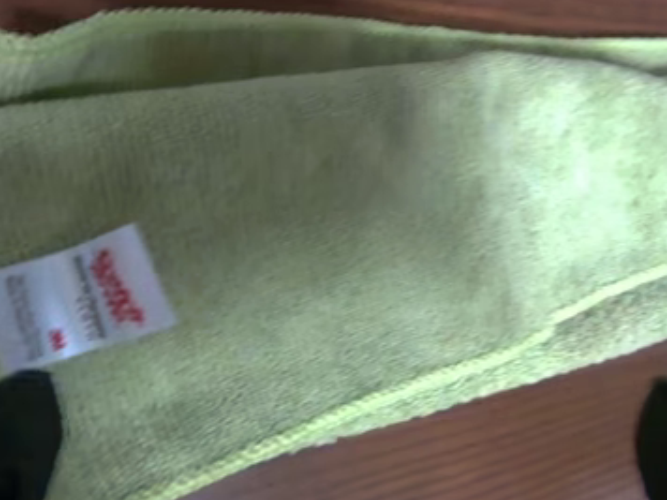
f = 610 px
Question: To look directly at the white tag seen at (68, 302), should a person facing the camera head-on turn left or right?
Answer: right

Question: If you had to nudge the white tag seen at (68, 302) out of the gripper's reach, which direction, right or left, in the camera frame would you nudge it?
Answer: left

